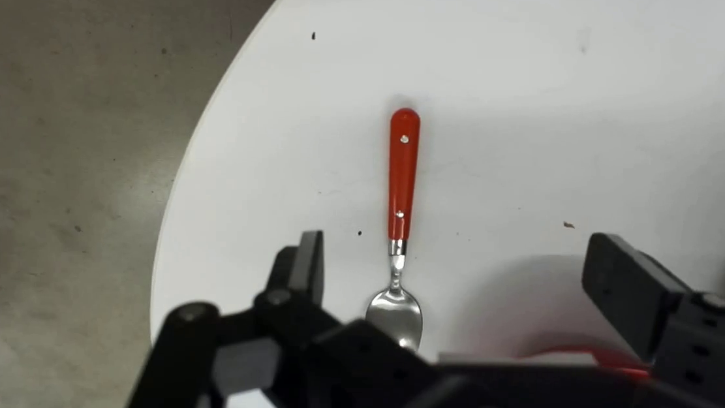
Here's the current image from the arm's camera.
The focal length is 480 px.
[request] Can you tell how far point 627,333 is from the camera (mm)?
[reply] I'd say 137 millimeters.
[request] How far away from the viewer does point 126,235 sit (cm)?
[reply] 120.0 centimeters or so.
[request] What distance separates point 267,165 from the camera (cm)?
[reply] I'd say 30.1 centimeters.
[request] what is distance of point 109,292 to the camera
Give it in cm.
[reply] Roughly 128.3 centimeters.
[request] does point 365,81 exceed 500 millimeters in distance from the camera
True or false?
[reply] False.
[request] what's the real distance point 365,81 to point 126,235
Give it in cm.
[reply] Around 110.9 centimeters.
